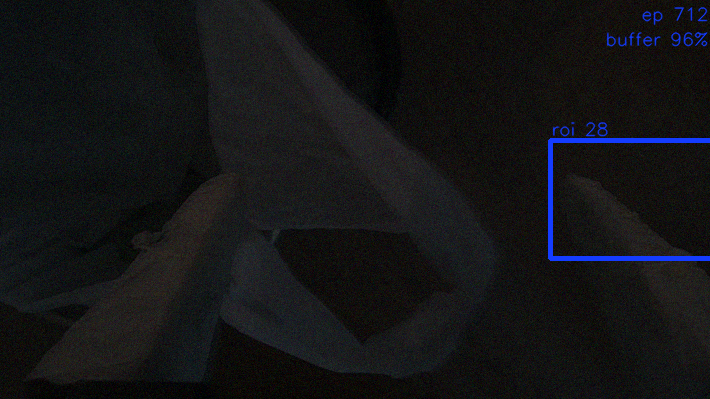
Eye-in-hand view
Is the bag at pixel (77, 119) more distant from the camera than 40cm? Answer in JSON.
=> {"result": false}
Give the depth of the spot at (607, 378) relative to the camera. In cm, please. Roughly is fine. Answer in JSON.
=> {"result_cm": 56}
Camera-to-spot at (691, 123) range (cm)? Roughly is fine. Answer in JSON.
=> {"result_cm": 42}
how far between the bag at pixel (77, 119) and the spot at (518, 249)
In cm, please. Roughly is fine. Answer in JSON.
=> {"result_cm": 46}
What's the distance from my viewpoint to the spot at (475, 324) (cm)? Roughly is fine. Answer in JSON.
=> {"result_cm": 56}
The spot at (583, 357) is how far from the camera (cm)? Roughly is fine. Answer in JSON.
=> {"result_cm": 55}
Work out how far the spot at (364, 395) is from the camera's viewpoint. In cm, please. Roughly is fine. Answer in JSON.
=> {"result_cm": 64}
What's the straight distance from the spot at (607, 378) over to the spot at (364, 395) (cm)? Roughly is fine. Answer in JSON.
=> {"result_cm": 36}
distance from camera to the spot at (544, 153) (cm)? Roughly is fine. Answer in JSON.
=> {"result_cm": 46}
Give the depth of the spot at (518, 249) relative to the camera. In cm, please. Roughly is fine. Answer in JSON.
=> {"result_cm": 51}
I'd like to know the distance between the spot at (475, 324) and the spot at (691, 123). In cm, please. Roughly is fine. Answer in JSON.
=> {"result_cm": 35}
